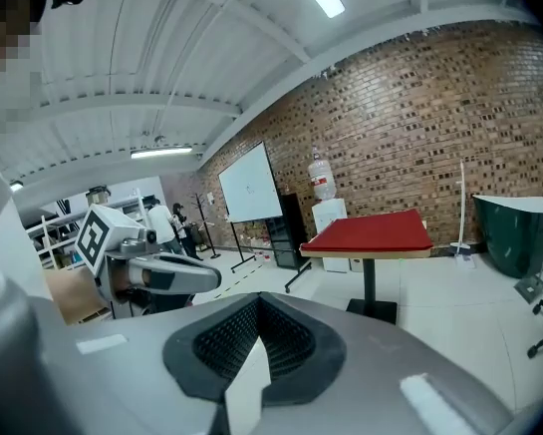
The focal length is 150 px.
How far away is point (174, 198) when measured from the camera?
5009 mm

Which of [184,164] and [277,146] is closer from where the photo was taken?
[277,146]

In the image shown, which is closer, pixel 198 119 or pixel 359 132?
pixel 359 132

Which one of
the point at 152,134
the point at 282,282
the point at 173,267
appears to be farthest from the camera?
the point at 152,134

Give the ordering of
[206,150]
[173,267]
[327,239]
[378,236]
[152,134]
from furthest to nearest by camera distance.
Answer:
1. [206,150]
2. [152,134]
3. [327,239]
4. [378,236]
5. [173,267]

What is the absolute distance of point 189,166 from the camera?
3.639m

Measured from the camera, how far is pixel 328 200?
1.662 m

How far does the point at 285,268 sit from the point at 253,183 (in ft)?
4.317

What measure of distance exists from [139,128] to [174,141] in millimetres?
978

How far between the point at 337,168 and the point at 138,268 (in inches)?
78.74

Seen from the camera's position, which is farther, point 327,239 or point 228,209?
point 228,209

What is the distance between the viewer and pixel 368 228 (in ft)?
2.592

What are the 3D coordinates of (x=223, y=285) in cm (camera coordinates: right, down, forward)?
(-72.3, 104.9, 211.8)

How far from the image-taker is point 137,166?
8.626ft

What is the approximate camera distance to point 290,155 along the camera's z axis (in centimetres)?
210.2

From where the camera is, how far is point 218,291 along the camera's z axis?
1962 mm

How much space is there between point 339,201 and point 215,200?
3.040 meters

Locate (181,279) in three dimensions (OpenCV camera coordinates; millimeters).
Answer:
(-100, 70, 145)

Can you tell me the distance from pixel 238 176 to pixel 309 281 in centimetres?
167.1

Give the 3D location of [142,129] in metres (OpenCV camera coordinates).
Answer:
(-2.209, -1.563, 1.885)

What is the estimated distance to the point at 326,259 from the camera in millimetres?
1753

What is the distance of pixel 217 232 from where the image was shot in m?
4.101

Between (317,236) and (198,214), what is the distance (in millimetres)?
4041
